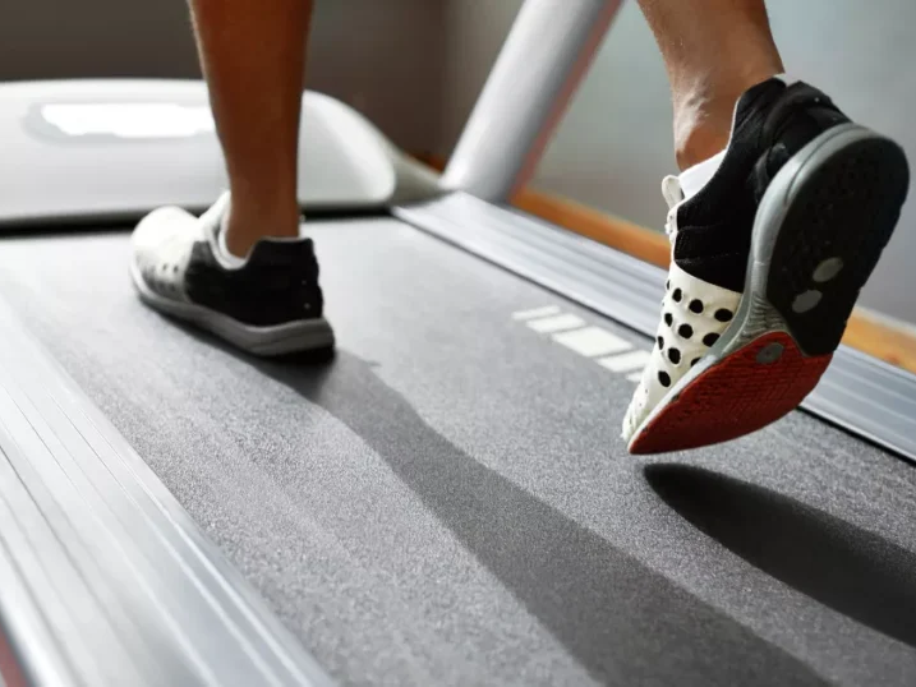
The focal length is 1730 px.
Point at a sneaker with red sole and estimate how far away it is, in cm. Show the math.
Pixel: (763, 267)
Opposite edges: (679, 447), (836, 107)
Apparent size = sqrt((836 - 679)**2 + (447 - 107)**2) = 374 px
Physical size ~ 24.0 cm
Distance from the camera = focal length * physical size / apparent size = 1730 * 24.0 / 374 = 111.0 cm
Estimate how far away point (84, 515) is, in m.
1.15
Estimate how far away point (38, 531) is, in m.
1.12
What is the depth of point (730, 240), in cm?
112.4
